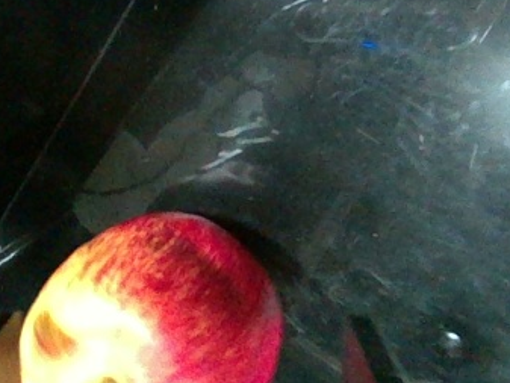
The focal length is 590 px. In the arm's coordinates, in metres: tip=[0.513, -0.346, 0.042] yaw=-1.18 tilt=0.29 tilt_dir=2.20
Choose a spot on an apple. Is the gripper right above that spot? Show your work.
Apple: pixel (153, 350)
Spot straight below the gripper: (181, 350)
Gap right in the picture ≈ 0.003 m
Gap up in the picture ≈ 0.016 m
Picture right, in the arm's axes = (cos(yaw), sin(yaw)) = (cos(-1.18), sin(-1.18)) = (0.381, -0.925)
Picture up, in the arm's axes = (-sin(yaw), cos(yaw)) = (0.925, 0.381)
Move = gap right × picture right + gap up × picture up = 0.003 × (0.381, -0.925) + 0.016 × (0.925, 0.381) = (0.016, 0.003) m
New position = tip + move = (0.513, -0.346) + (0.016, 0.003) = (0.529, -0.343) m
Distance to move = √(0.016² + 0.003²) = 0.016 m
Lined up (within 0.02 m)? 0.016 < 0.02, so yes
